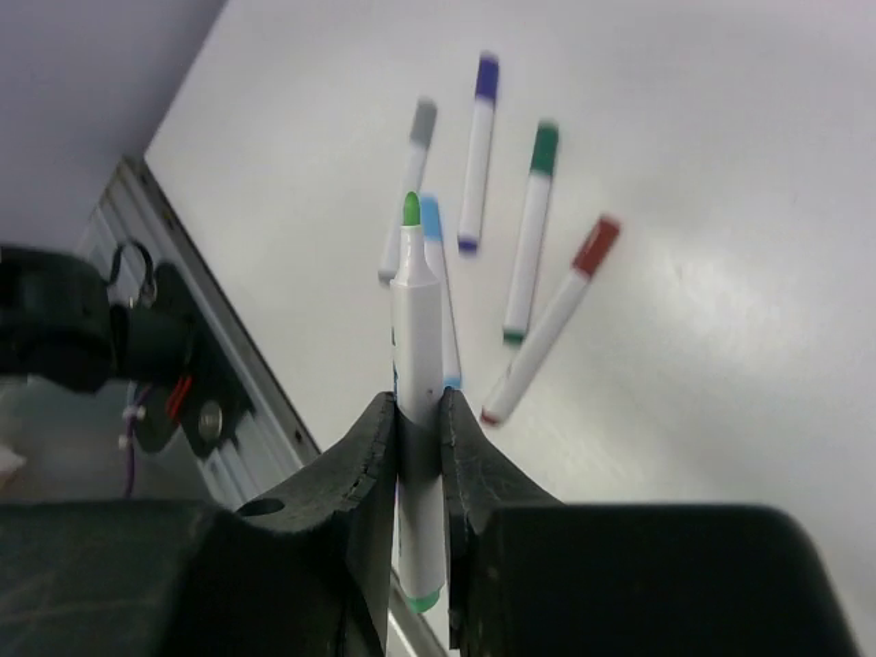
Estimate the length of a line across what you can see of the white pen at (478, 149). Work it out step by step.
Physical size ≈ 12.7 cm
Opposite edges: (467, 253), (489, 55)
Size in the image = √((489 − 467)² + (253 − 55)²) = 199 px
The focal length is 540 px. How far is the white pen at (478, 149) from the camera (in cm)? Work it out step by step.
Depth = focal length × physical size ÷ size in the image = 540 × 12.7 ÷ 199 = 34.5 cm
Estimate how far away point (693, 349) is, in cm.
24.2
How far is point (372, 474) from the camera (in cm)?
8.8
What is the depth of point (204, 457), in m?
0.43
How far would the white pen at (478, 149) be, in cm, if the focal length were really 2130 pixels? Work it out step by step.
Depth = focal length × physical size ÷ size in the image = 2130 × 12.7 ÷ 199 = 135.9 cm
